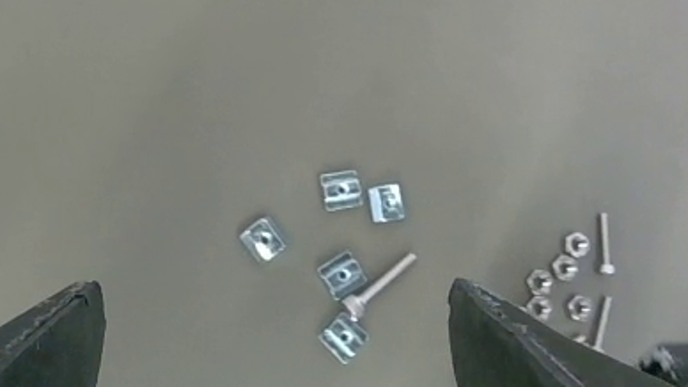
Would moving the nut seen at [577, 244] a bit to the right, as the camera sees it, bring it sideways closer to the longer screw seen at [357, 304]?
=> no
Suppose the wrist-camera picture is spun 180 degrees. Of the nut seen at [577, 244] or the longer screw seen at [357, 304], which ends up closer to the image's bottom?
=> the nut
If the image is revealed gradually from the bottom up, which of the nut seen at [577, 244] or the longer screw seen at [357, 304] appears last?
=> the nut
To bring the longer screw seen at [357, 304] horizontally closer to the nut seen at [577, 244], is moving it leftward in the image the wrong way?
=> yes
